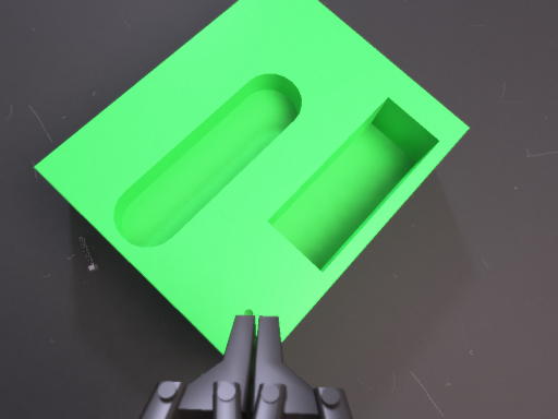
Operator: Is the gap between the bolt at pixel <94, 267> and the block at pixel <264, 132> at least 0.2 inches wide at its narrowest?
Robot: Yes.
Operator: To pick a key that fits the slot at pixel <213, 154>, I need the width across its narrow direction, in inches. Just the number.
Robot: 1.3
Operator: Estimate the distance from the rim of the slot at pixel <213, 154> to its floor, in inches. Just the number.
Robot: 0.6
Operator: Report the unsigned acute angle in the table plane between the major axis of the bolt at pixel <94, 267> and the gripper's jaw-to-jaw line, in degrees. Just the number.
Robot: 63
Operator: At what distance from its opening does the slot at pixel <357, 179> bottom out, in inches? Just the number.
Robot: 1.2
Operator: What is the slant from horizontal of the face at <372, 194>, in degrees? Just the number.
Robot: 0
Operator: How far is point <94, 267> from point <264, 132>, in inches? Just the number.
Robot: 4.7
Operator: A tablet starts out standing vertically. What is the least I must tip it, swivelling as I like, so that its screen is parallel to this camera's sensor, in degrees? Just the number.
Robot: 73
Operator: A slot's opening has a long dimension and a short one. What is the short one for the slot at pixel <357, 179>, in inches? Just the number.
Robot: 1.4
